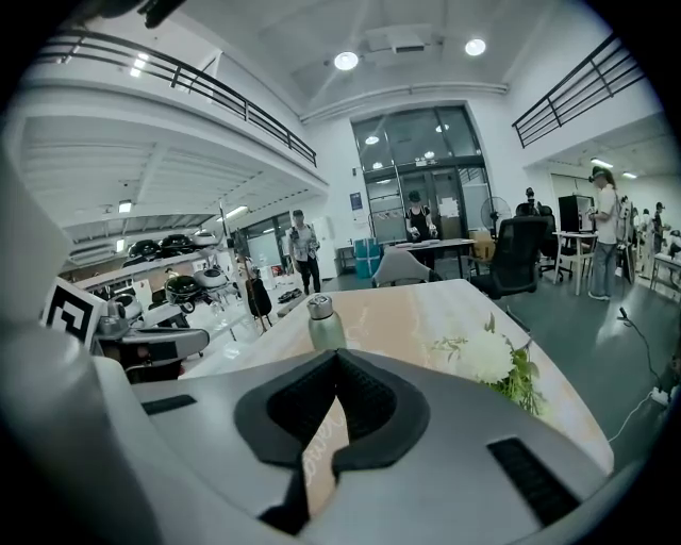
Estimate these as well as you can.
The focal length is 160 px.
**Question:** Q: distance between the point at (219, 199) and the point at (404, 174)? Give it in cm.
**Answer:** Around 487.9 centimeters.

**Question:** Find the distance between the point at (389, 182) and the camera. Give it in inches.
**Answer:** About 156.3 inches.

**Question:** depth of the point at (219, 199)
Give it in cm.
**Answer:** I'd estimate 324.4 centimeters.

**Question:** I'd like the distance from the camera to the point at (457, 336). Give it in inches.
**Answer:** Roughly 11.3 inches.

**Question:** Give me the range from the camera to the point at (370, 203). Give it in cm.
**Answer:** Maybe 419.7 centimeters.

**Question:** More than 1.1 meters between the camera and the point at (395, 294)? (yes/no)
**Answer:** No.

